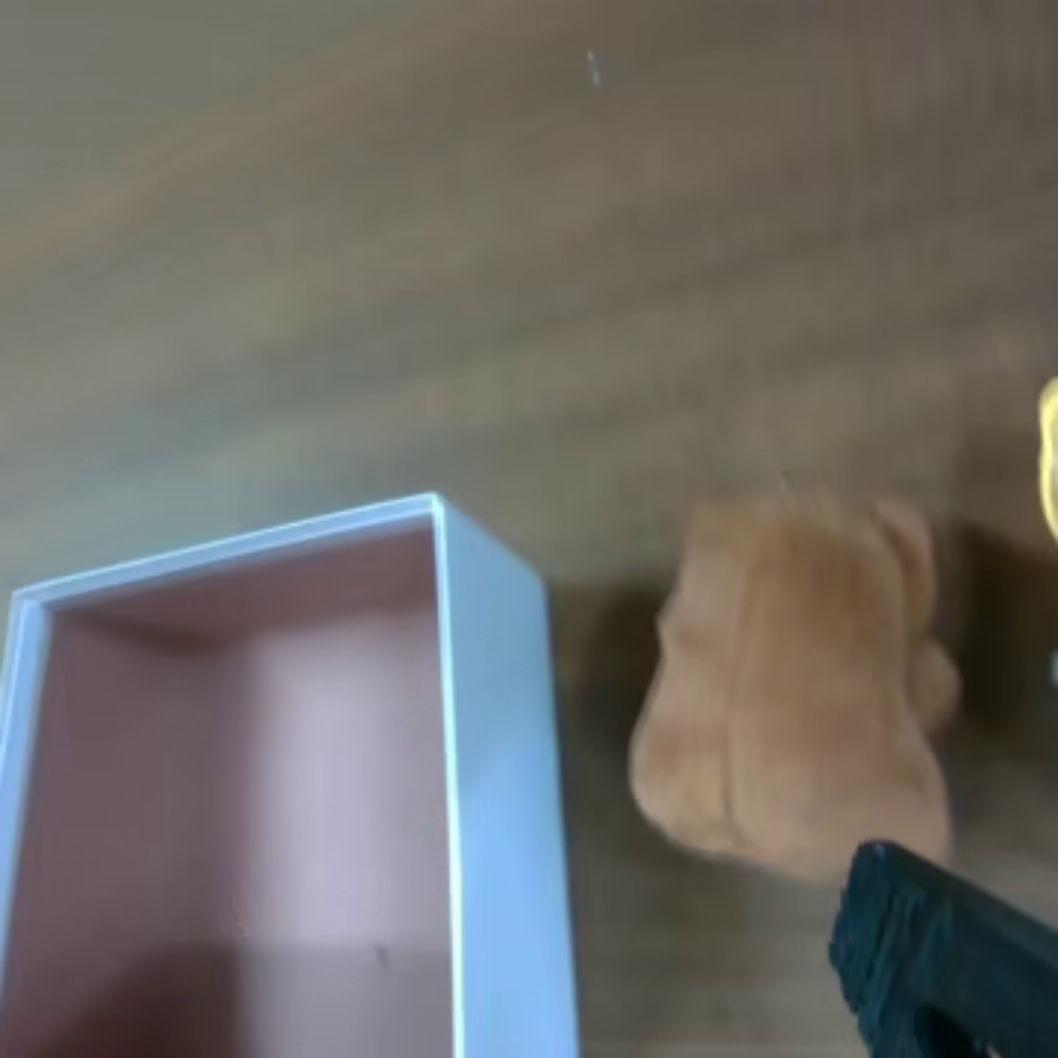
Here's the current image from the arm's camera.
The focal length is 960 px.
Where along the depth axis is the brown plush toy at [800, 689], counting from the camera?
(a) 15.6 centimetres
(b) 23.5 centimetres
(b) 23.5 centimetres
